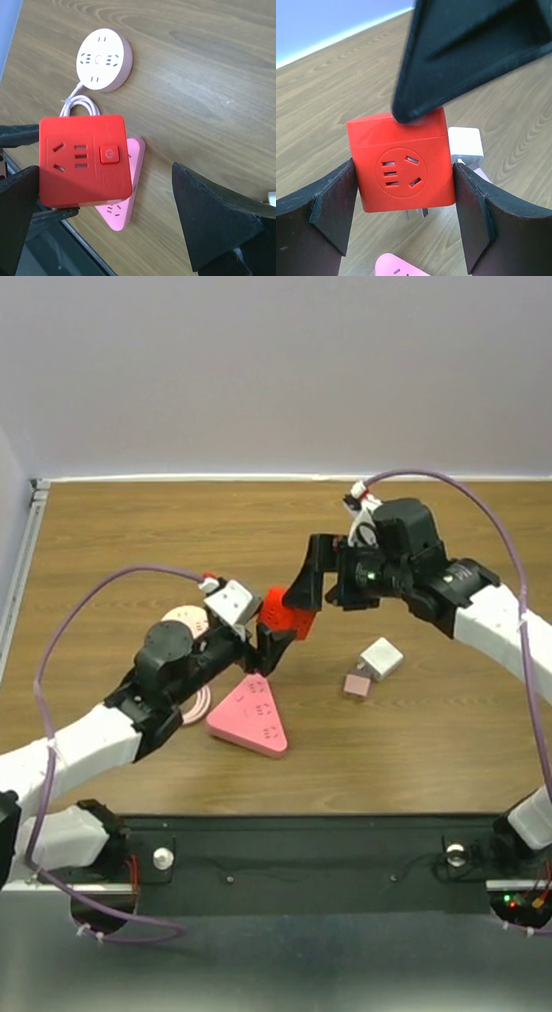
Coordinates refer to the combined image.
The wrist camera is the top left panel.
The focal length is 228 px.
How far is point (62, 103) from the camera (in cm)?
46.8
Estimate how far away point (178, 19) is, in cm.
32.7
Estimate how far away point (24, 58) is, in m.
0.543
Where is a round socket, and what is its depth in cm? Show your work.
Position in the image: (104, 59)
Edges: (91, 89), (116, 33)
Span in the image = sqrt((116 - 91)^2 + (89 - 33)^2) = 61 px
Real span: about 9.6 cm
Distance = focal length * real span / span in the image = 228 * 9.6 / 61 = 35.9 cm
